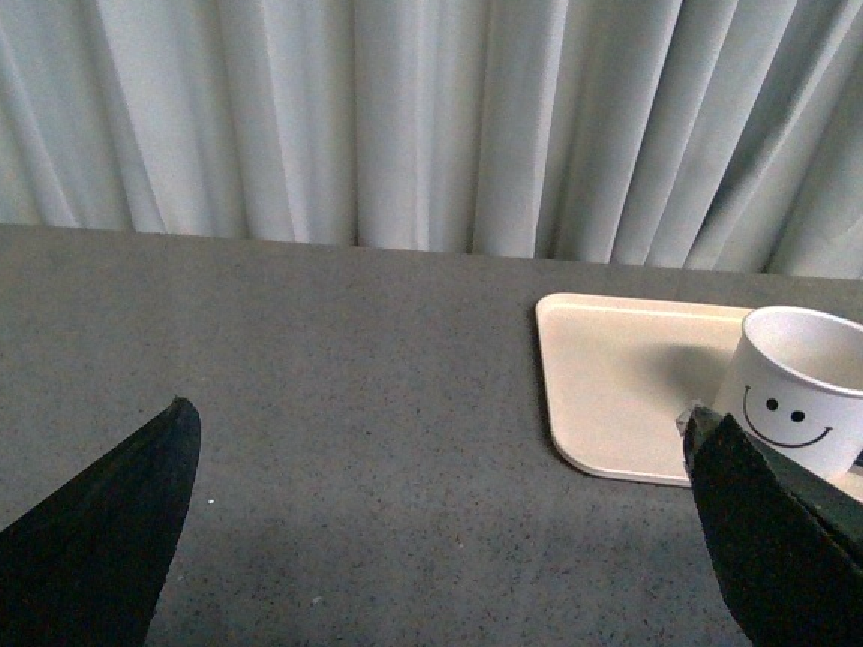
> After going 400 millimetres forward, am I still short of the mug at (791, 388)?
no
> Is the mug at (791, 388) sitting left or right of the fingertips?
right
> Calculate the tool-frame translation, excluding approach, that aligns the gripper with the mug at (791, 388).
right by 237 millimetres and down by 156 millimetres
